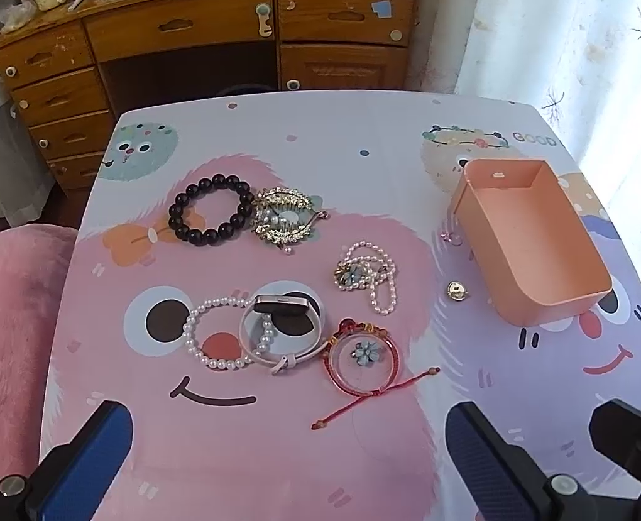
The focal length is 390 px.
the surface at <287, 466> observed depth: 10.3 inches
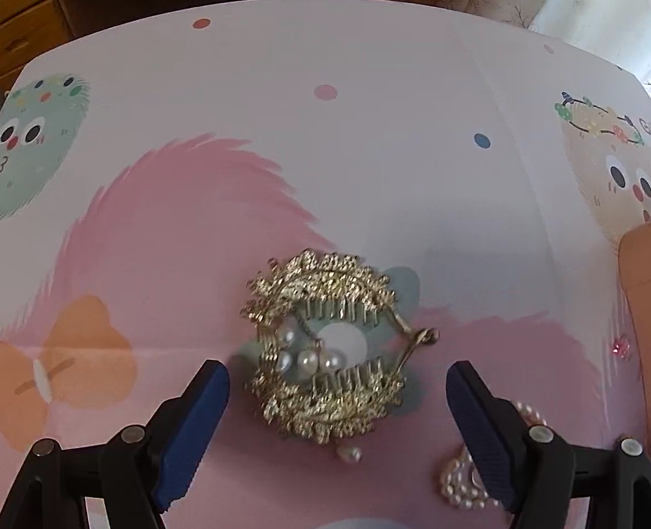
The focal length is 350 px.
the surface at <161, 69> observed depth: 6.7 inches
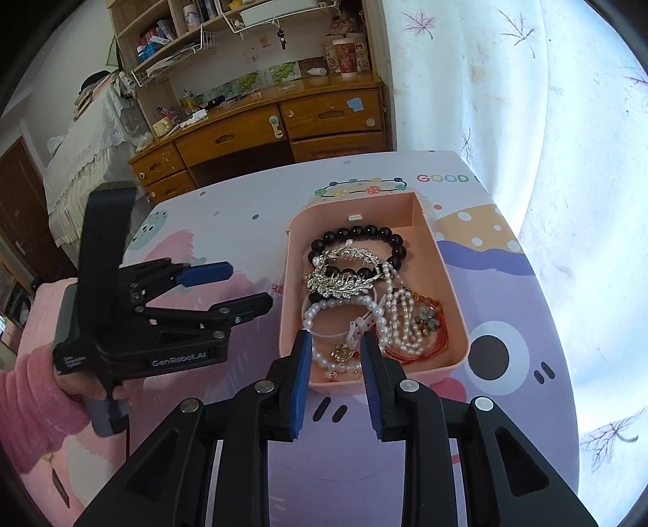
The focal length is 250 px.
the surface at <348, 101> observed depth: 26.6 inches
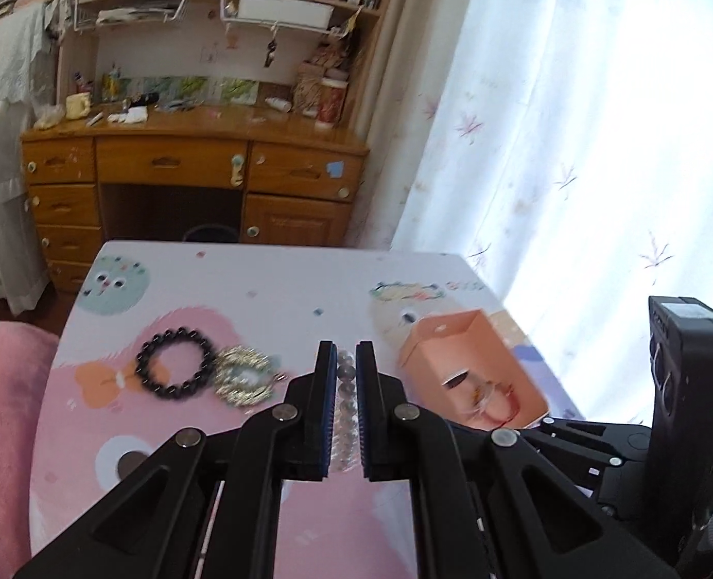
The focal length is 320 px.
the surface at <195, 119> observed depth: 31.1 inches
